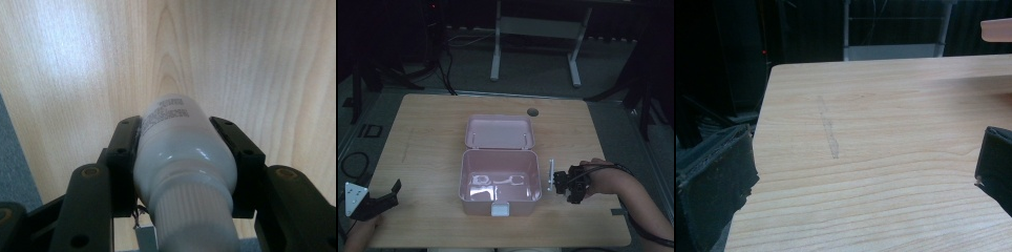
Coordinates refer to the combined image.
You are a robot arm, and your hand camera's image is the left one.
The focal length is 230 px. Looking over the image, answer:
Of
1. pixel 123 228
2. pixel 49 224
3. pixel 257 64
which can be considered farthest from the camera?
pixel 123 228

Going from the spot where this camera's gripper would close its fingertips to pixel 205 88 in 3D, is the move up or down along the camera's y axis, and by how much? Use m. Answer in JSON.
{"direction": "up", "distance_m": 0.036}

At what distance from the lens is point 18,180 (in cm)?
88.9

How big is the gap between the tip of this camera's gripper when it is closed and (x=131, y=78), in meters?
0.076

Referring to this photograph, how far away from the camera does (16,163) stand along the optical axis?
2.802 feet

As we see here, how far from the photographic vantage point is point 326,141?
222mm

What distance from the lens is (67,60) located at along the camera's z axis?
0.516ft

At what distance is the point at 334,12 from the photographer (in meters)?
0.169

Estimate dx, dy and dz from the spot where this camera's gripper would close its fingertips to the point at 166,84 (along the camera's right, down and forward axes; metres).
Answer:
(-0.002, -0.038, 0.063)

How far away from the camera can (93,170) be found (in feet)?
0.236

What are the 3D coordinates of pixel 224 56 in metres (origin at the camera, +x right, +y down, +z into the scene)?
(0.041, -0.052, 0.172)

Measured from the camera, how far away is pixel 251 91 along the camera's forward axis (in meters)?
0.188

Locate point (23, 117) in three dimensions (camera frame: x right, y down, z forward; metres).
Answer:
(-0.114, -0.006, 0.172)

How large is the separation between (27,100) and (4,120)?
2.531 feet

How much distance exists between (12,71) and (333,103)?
25.8 centimetres

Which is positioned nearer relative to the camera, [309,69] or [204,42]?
[204,42]

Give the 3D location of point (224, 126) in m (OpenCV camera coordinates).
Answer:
(0.023, 0.000, 0.095)

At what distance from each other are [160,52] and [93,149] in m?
0.098

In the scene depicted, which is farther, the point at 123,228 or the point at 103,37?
the point at 123,228

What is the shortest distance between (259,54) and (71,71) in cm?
14.0

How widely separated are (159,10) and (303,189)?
0.135 meters

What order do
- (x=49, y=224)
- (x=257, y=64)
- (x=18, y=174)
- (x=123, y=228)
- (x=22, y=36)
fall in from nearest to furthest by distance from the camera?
(x=49, y=224)
(x=22, y=36)
(x=257, y=64)
(x=123, y=228)
(x=18, y=174)

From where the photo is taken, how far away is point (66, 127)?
0.180 m

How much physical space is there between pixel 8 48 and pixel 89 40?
5.6 cm

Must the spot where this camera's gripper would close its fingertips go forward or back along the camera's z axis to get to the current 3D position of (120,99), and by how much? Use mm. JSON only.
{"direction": "forward", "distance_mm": 63}

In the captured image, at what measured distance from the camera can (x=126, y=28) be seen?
15.4 cm

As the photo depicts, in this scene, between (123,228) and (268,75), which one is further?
(123,228)
